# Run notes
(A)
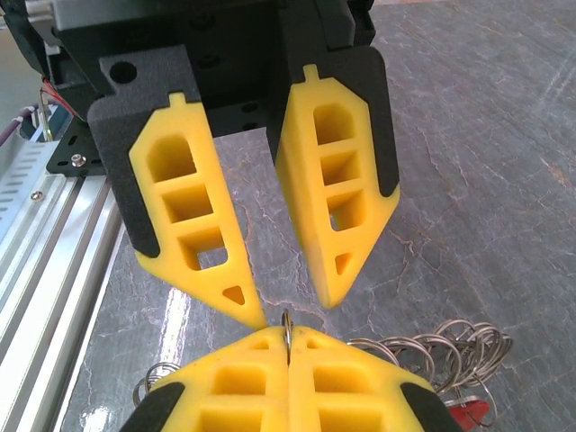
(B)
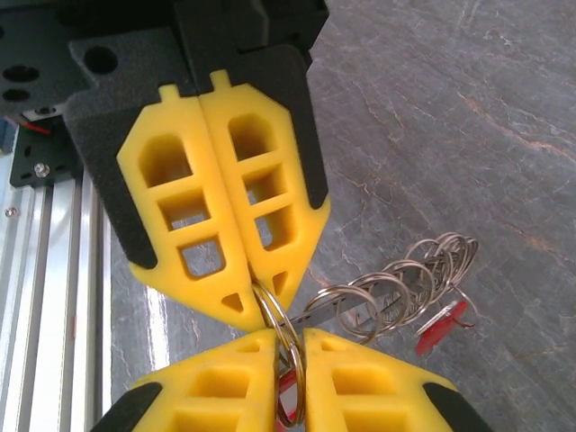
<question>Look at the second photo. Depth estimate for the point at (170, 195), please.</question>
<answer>80 mm</answer>
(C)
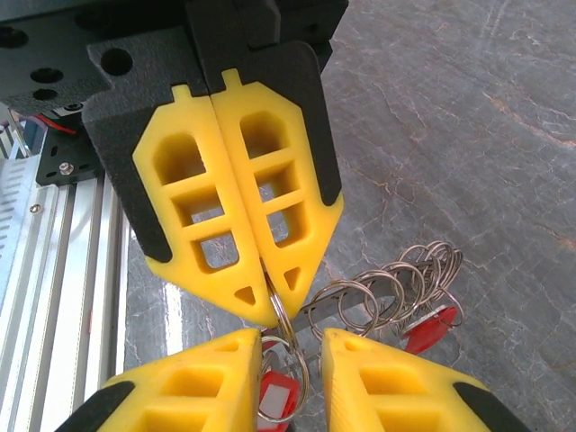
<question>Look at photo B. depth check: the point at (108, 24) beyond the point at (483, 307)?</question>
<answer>no</answer>
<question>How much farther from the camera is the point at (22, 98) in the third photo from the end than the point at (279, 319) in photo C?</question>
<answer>349 mm</answer>
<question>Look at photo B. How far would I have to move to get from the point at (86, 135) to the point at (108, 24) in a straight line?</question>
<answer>24 mm</answer>
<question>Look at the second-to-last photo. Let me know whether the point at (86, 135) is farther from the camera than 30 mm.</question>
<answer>yes</answer>
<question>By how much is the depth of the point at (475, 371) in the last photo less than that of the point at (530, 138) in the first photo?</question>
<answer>115 mm</answer>
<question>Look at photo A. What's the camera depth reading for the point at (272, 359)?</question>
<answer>73 mm</answer>
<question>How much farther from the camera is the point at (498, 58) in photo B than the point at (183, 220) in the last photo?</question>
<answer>330 mm</answer>
